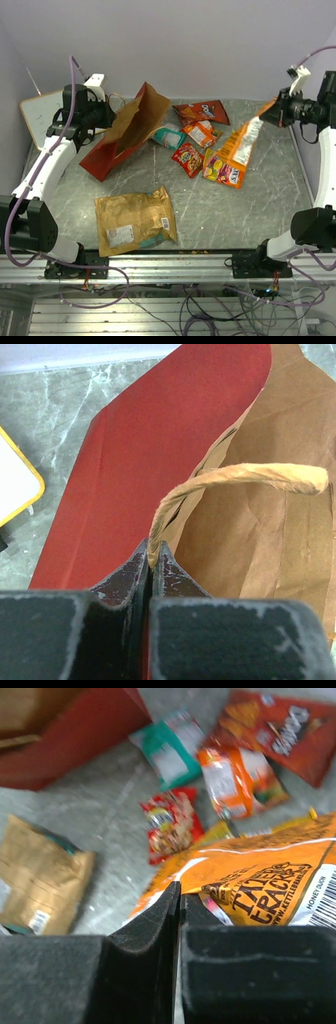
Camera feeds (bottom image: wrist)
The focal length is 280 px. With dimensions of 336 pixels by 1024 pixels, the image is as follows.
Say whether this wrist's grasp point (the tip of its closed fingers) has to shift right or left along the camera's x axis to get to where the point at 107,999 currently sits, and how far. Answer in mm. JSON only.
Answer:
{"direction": "left", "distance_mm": 18}

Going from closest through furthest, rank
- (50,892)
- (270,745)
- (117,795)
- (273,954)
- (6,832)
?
(273,954) → (270,745) → (50,892) → (117,795) → (6,832)

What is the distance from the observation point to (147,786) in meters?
0.563

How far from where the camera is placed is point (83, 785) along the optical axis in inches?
24.44

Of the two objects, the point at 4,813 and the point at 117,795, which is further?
the point at 4,813

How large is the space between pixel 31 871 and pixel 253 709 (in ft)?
1.736

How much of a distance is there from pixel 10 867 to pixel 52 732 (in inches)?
11.81

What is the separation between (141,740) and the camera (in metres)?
0.558

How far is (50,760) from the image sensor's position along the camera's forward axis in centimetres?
54.3

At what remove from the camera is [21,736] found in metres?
0.464

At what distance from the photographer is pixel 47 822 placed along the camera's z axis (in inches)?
25.00

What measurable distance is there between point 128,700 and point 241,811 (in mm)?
267

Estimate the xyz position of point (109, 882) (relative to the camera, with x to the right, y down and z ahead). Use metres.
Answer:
(-0.115, 0.051, 0.552)

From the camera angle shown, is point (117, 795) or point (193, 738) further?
point (117, 795)

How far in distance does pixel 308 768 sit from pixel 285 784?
54 mm

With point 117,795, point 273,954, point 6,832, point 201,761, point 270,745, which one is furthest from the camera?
point 6,832

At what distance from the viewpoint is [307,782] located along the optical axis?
0.420 metres

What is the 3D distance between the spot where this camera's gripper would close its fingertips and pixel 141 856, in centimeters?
39.3

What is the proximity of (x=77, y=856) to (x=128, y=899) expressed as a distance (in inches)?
5.33

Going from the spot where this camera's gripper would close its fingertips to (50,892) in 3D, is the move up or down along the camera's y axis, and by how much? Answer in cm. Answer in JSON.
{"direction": "down", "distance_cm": 5.2}

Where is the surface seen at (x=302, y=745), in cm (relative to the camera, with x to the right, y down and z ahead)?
(22.3, -18.3, 43.4)

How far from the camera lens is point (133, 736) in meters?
0.574

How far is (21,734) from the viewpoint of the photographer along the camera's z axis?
1.538 feet

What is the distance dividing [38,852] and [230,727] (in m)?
0.443

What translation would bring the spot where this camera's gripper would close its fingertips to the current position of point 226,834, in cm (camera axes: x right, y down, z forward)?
(9.1, -5.4, 31.9)

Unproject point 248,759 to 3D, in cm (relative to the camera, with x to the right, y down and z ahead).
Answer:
(13.5, -16.1, 44.8)

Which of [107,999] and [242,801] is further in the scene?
[242,801]
